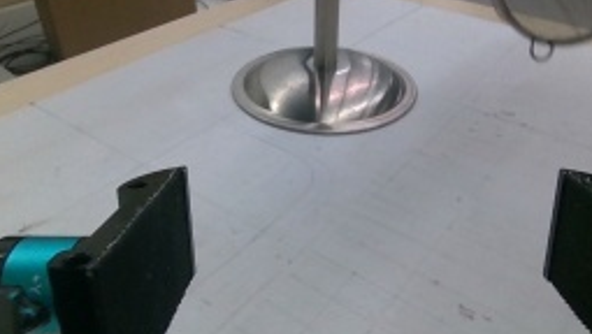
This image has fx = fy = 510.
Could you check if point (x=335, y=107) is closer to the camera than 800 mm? yes
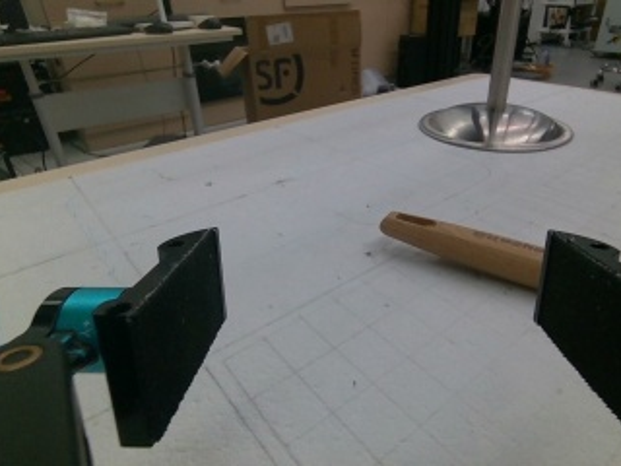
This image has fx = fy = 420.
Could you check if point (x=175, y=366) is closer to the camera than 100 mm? yes
